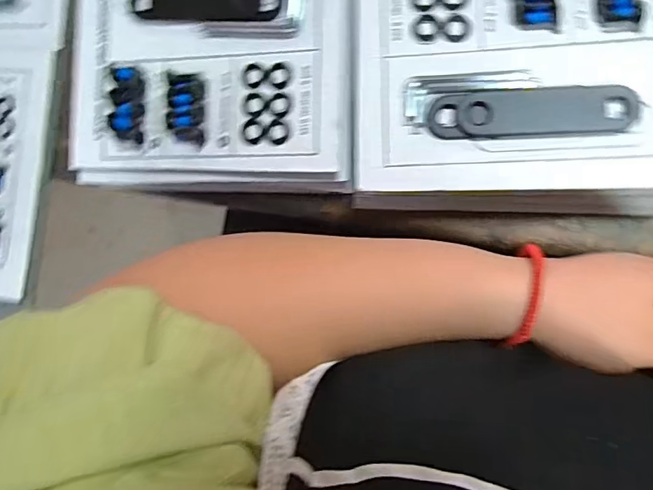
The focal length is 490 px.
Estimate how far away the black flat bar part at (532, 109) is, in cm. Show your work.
Opposite edges: (424, 117), (640, 108)
Actual size ≈ 14.2 cm
Size in the image = √((640 − 424)² + (117 − 108)²) = 216 px
Distance = focal length × actual size ÷ size in the image = 490 × 14.2 ÷ 216 = 32.2 cm
